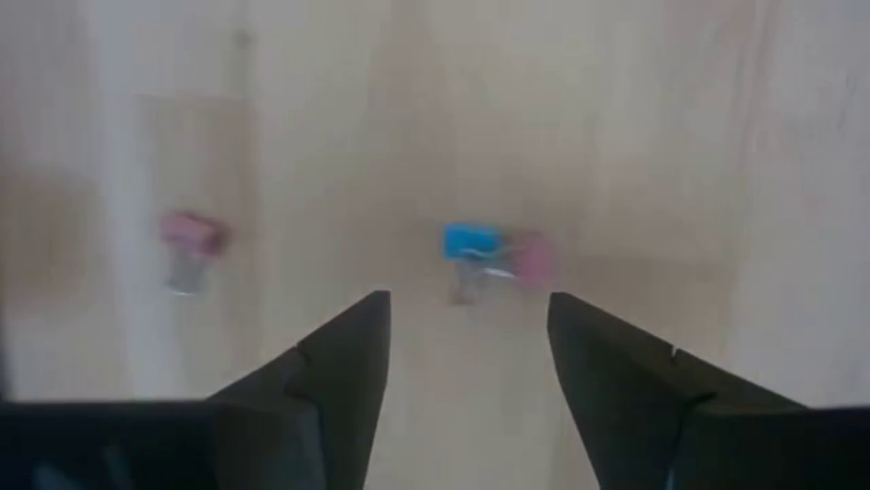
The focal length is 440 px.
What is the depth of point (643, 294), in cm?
12.6
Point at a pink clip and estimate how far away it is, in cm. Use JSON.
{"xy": [189, 237], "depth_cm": 12.7}
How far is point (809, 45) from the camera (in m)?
0.112
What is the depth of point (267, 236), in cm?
12.9
